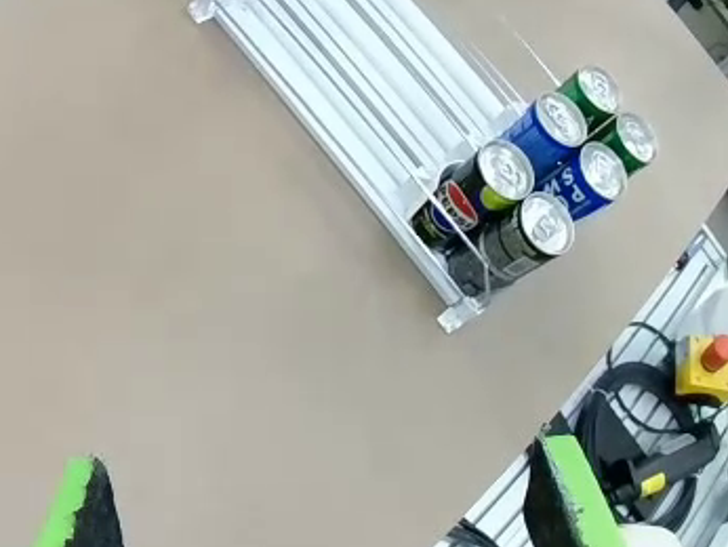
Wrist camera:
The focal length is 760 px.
- Figure out the depth difference between the spot at pixel (609, 388) and the closer spot at pixel (234, 339)
a: 0.18 m
b: 0.63 m
c: 0.34 m
- c
- Which is nearer in depth, the spot at pixel (19, 341) or the spot at pixel (146, 207)?
a: the spot at pixel (19, 341)
b: the spot at pixel (146, 207)
- a
- How far into the scene is the spot at pixel (714, 463), counting from the camera?
a: 0.95 m
b: 1.90 m
- a
- Say the depth of the spot at pixel (232, 91).
a: 0.99 m
b: 0.65 m
- b
